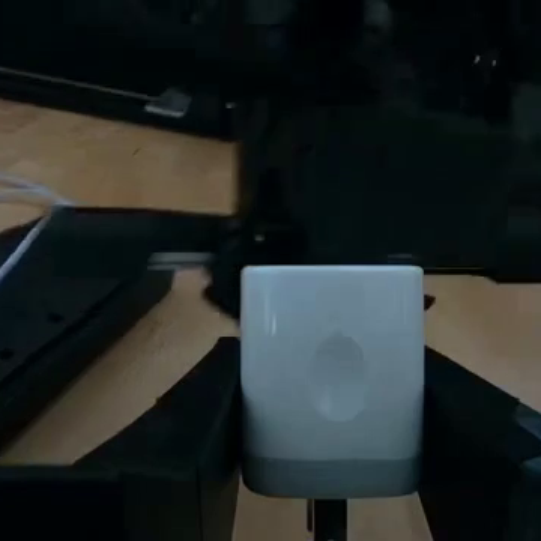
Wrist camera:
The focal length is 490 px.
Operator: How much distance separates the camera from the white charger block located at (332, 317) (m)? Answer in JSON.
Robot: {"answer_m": 0.084}
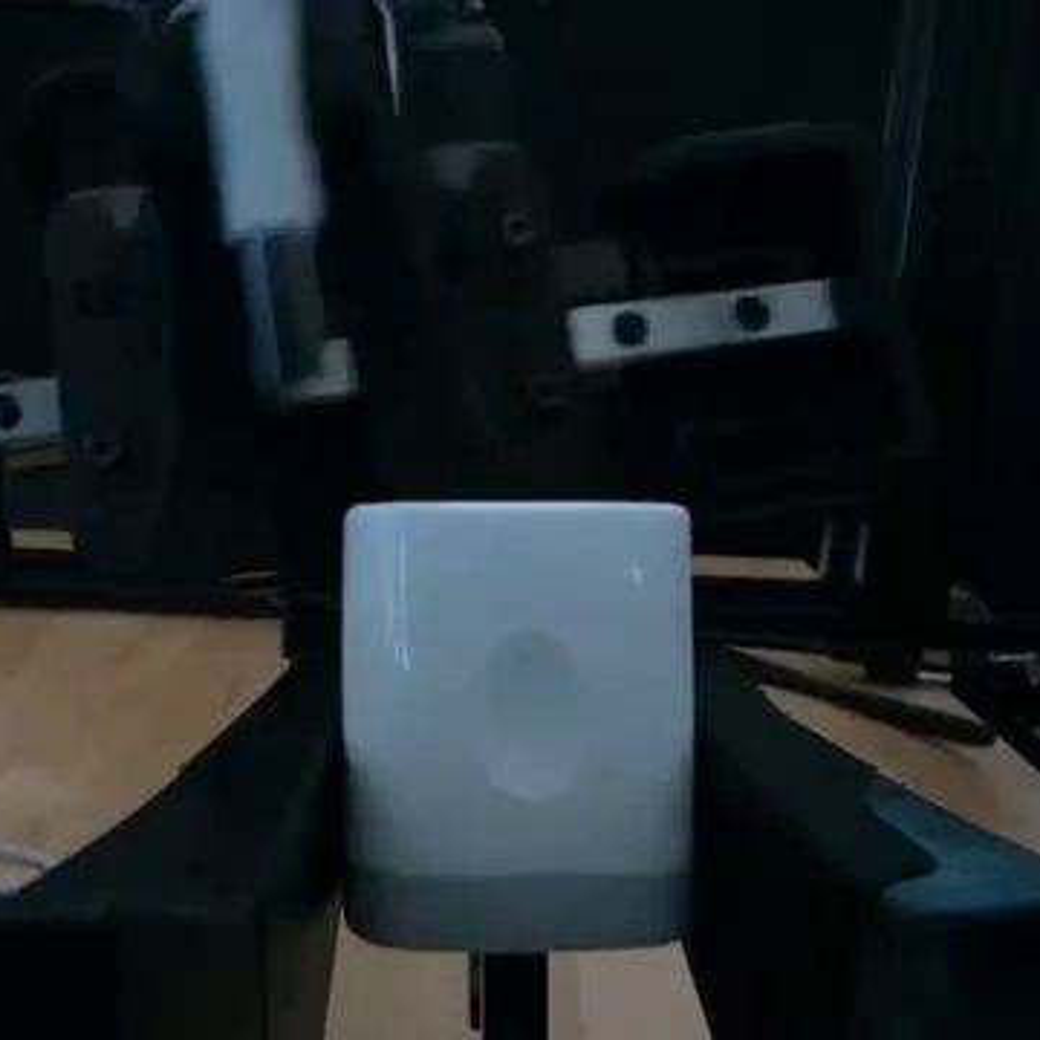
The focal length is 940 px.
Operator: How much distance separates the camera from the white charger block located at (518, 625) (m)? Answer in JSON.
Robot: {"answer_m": 0.084}
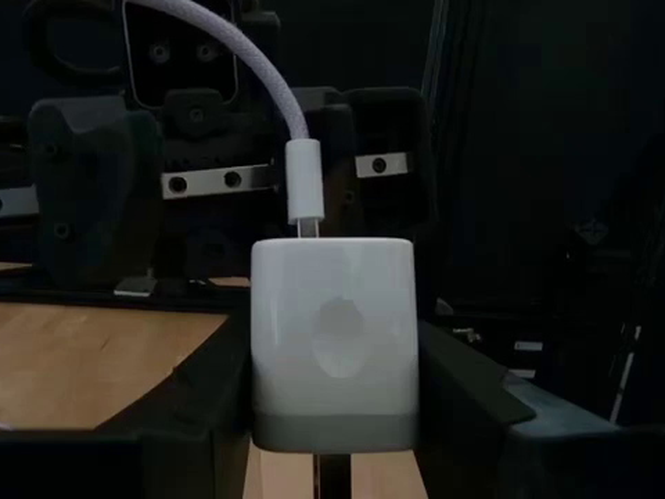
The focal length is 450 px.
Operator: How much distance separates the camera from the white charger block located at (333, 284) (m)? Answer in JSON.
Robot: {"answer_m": 0.083}
